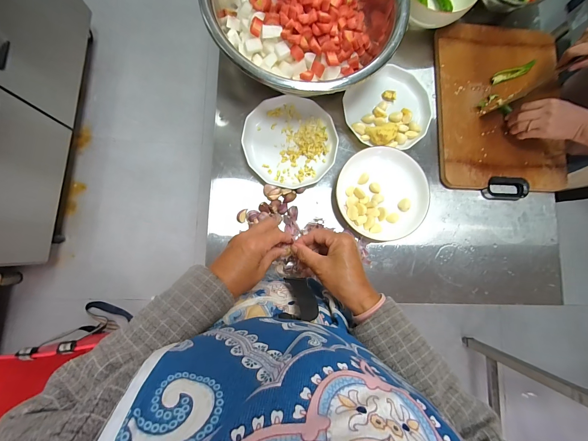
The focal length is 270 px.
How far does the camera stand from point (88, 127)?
4.325 feet

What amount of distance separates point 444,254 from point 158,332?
57.5 cm

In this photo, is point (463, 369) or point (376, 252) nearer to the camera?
point (376, 252)

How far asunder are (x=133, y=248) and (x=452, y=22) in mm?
1478

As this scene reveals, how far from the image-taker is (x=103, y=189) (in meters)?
1.286

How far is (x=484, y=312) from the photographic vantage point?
140.1cm

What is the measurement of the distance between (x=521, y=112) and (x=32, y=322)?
184.1 centimetres

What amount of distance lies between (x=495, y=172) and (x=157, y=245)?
4.569 feet

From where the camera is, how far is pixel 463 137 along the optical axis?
60.3 cm

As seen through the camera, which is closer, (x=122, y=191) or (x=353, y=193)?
(x=353, y=193)

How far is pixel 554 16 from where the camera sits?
4.902ft

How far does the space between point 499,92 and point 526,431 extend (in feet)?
5.267

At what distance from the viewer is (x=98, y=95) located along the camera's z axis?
4.252ft

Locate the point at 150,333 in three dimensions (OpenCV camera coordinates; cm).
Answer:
(-16.1, 12.7, 29.9)

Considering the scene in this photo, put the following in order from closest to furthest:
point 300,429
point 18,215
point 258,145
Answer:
point 300,429
point 258,145
point 18,215

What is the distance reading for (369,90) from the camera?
2.017 ft

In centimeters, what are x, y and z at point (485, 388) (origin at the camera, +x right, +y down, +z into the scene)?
(87.3, 76.2, 121.1)

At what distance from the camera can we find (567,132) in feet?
1.779

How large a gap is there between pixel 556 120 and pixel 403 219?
0.354 meters

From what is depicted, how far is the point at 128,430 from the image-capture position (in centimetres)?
14.0

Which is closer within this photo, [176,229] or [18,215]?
[18,215]

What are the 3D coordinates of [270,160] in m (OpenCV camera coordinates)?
(-0.052, -0.129, 0.576)

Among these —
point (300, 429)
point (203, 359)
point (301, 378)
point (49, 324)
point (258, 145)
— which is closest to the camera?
point (300, 429)
